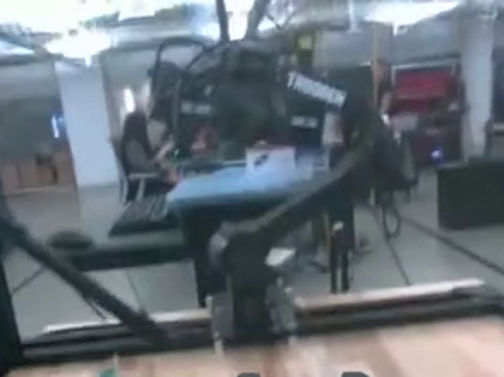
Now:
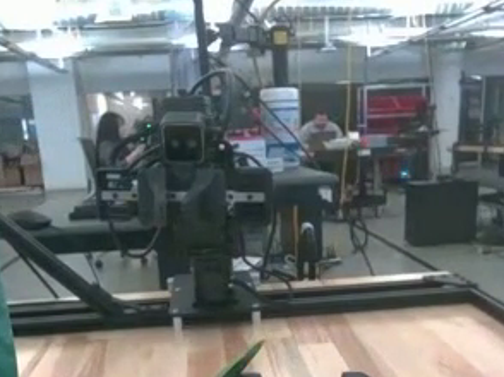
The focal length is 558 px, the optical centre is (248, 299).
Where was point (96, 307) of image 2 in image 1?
[140, 332]
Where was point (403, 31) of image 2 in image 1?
[431, 6]
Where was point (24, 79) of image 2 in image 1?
[53, 79]
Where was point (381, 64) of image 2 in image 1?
[408, 41]
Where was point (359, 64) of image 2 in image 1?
[385, 43]
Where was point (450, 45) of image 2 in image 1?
[480, 18]
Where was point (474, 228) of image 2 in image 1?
out of view
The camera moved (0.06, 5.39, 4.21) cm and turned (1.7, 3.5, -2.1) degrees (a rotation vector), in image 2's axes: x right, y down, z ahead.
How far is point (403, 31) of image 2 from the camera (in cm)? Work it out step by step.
Match in image 1: (431, 6)
Lens distortion: small
Without the rotation = (431, 6) rotated by (-1.7, -3.5, 2.1) degrees = (401, 38)
Parallax in y = 38 - 31 = 7 px, too small to triangulate
Depth by eye ≈ 467.1 cm
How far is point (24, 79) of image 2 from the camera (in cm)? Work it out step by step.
Match in image 1: (53, 79)
Lens distortion: small
Without the rotation = (53, 79) rotated by (-1.7, -3.5, 2.1) degrees = (24, 85)
Parallax in y = 85 - 79 = 6 px, too small to triangulate
Depth by eye ≈ 443.7 cm
